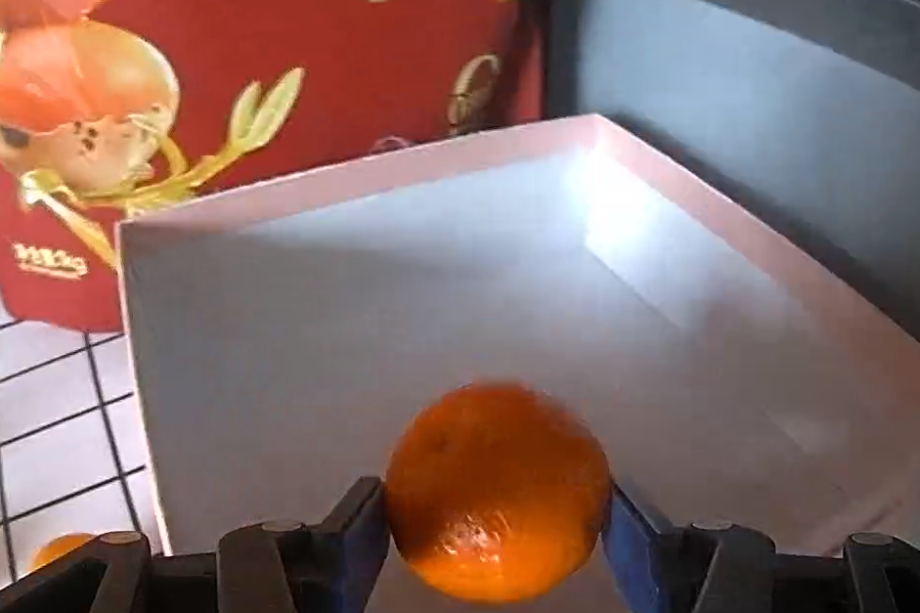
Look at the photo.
### The small orange at pixel (496, 480) — how wide is it in reality? Report lengths in meters.
0.041 m

